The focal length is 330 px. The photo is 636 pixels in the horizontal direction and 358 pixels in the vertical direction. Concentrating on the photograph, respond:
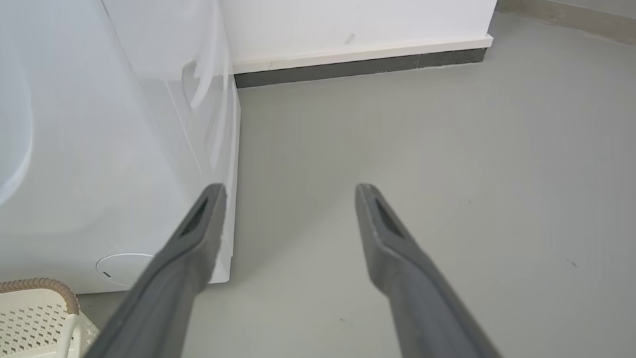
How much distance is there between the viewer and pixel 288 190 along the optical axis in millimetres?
642

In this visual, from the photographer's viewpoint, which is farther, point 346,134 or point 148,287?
point 346,134

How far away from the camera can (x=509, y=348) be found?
0.454m

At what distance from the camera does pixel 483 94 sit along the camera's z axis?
2.747 ft

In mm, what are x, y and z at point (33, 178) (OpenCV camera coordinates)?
(-267, 0, 278)

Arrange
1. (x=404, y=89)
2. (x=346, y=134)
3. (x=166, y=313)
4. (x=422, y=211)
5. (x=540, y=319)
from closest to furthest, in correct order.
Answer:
(x=166, y=313) → (x=540, y=319) → (x=422, y=211) → (x=346, y=134) → (x=404, y=89)

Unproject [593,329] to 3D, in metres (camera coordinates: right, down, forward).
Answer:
(0.373, 0.204, 0.469)

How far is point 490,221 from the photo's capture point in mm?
589

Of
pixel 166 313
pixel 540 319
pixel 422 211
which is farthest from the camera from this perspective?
pixel 422 211

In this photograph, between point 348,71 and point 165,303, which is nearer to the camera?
point 165,303

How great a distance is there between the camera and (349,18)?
0.803 meters

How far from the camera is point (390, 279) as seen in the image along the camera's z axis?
0.088 meters

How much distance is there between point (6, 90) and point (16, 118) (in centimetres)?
2.7

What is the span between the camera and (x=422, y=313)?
73mm

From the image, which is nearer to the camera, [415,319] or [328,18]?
[415,319]

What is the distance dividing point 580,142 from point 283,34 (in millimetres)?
697

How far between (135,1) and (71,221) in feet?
0.803

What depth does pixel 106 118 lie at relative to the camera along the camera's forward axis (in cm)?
24.4

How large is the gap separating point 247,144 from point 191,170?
15.57 inches

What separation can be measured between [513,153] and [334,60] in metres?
0.465

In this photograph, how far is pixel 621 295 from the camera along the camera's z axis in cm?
50.0

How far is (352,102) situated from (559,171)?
0.448m

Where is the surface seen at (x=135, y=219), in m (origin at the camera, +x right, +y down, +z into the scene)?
(-0.202, 0.045, 0.343)
